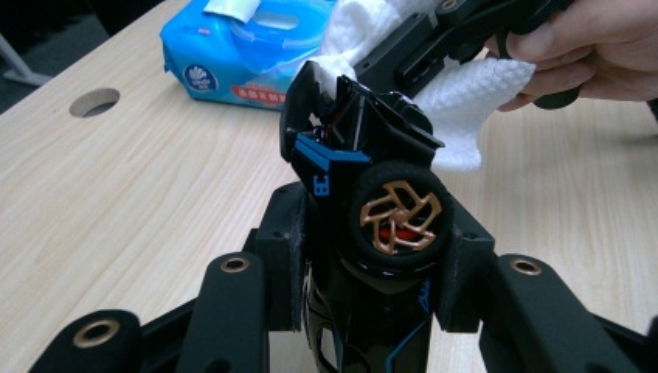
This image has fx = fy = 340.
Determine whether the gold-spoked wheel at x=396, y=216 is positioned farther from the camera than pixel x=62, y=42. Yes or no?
No.
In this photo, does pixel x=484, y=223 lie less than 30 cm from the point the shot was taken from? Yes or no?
Yes.
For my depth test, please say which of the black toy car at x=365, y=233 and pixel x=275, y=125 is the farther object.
Pixel x=275, y=125.
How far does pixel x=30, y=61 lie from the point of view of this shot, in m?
Pixel x=30, y=61 sits about 1.81 m away.
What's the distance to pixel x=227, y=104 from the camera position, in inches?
13 in from the camera.
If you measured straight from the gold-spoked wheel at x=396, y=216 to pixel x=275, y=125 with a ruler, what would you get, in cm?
Best guess: 25 cm.
